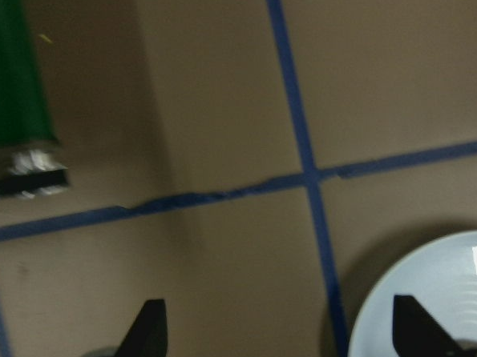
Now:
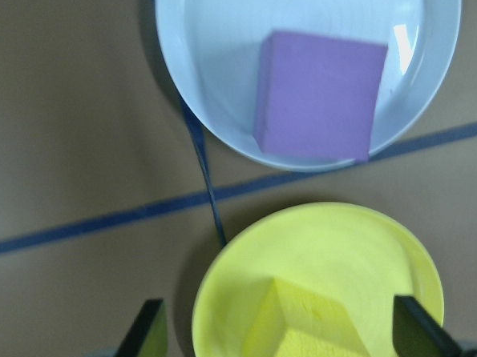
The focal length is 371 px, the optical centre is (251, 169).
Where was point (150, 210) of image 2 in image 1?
out of view
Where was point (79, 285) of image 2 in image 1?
out of view
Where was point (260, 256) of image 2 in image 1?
out of view
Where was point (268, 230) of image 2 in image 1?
out of view
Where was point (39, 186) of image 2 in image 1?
out of view
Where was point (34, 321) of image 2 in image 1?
out of view
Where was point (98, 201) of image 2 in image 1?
out of view
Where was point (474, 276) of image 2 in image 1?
out of view
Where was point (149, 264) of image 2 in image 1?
out of view
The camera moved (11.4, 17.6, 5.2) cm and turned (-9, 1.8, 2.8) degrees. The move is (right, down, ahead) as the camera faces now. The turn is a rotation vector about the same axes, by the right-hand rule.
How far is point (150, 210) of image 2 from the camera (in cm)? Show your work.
Same point in image 1: out of view, so can't triangulate
Depth ~ 26.4 cm
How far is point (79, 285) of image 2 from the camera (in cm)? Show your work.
Same point in image 1: out of view, so can't triangulate
Depth ~ 27.2 cm
